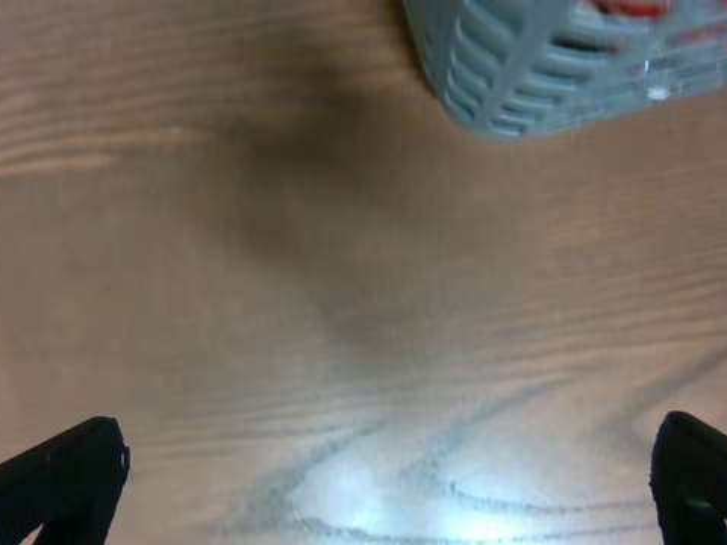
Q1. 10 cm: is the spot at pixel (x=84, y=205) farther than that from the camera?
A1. yes

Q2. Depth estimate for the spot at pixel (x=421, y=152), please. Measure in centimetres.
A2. Depth: 29.0 cm.

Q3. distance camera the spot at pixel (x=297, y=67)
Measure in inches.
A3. 11.6 in.

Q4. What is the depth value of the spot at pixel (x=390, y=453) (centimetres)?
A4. Estimated at 27.7 cm.

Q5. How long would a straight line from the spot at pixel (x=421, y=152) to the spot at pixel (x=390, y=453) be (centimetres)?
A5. Around 17.4 cm.

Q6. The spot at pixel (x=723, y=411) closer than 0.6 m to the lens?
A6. yes

